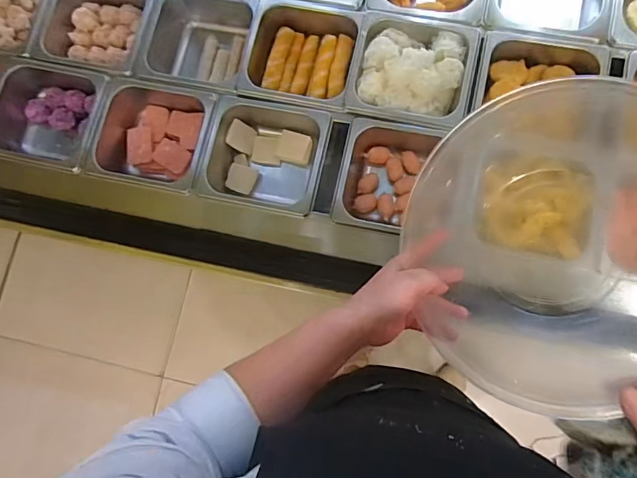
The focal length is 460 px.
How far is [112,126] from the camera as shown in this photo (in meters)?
0.738

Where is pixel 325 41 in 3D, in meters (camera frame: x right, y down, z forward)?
(0.013, -0.303, 0.704)

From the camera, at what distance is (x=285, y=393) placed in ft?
1.298

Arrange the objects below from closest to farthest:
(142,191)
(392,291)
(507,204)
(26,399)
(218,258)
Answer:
(392,291)
(507,204)
(142,191)
(218,258)
(26,399)

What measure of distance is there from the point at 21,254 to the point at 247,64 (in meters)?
1.289

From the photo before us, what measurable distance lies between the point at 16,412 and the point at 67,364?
203 mm

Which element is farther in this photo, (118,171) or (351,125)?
(118,171)

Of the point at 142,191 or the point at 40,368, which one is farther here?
the point at 40,368

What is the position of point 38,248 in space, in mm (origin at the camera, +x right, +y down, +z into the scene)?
(-918, 31, 1621)

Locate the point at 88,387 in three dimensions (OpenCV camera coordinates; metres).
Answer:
(-0.818, 0.530, 1.751)

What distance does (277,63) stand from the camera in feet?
2.350

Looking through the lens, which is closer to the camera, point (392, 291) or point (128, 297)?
point (392, 291)

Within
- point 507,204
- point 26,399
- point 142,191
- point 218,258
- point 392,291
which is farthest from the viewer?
point 26,399

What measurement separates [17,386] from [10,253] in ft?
1.486

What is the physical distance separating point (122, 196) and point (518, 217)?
0.560 metres

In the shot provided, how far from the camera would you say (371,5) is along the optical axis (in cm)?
66.9

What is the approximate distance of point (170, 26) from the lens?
30.23 inches

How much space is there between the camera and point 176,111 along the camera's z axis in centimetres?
75.0

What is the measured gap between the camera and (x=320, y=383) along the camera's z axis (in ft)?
1.351

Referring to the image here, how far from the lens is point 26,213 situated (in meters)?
0.731

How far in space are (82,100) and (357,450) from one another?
74.1 cm

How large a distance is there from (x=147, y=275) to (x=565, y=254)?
1530 millimetres

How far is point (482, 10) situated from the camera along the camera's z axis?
650 mm
